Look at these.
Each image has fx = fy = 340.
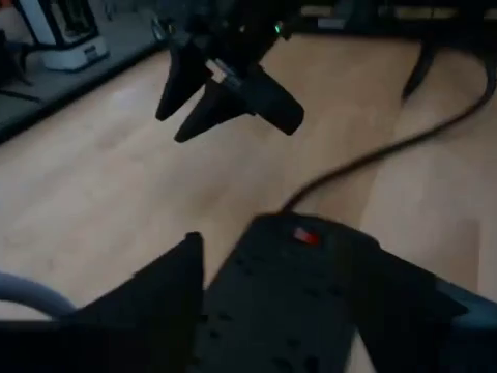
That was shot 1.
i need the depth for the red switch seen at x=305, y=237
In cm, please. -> 26.1
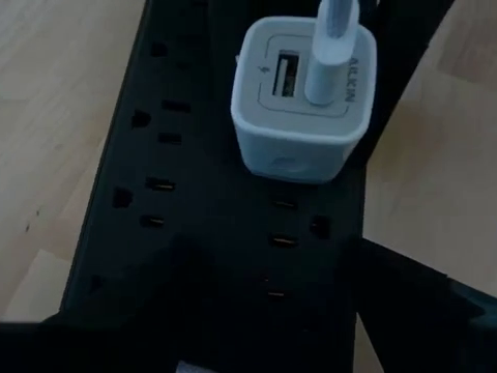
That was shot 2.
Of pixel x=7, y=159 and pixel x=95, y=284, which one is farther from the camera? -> pixel x=7, y=159
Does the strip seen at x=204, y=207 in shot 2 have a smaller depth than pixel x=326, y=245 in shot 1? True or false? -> True
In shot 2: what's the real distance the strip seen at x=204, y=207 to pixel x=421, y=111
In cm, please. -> 9.3
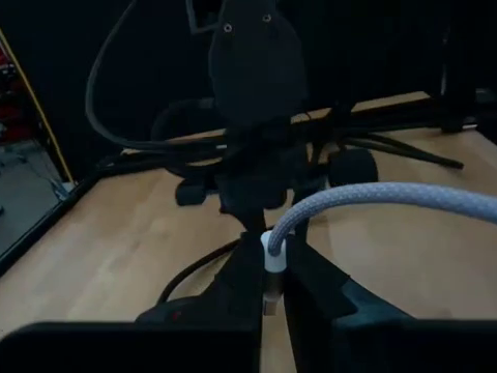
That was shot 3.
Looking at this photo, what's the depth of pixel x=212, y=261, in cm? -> 40.5
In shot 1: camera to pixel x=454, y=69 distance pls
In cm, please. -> 49.2
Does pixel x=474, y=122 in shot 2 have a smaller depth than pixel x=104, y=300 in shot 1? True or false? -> False
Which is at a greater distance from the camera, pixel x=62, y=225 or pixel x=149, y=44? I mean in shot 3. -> pixel x=149, y=44
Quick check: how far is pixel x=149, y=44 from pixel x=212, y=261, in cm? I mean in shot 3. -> 92.4
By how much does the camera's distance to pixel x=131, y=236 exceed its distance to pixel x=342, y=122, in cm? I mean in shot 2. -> 2.9
